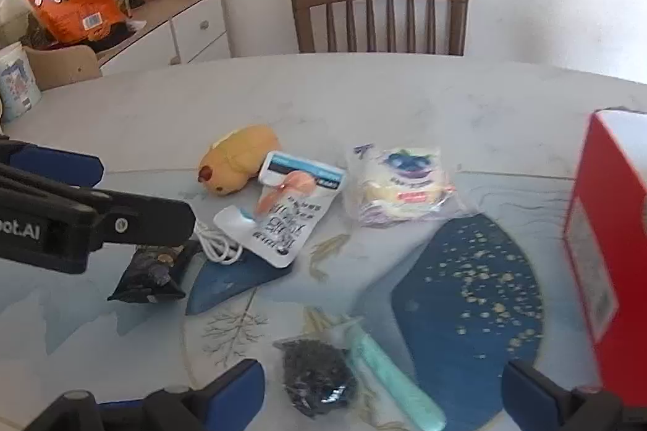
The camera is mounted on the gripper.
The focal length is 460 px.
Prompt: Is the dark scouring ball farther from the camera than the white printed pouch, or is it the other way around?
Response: The white printed pouch

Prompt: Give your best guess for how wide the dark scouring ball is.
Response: 3.5 centimeters

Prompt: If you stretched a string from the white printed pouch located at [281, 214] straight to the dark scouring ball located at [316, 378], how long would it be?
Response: 15.4 centimeters

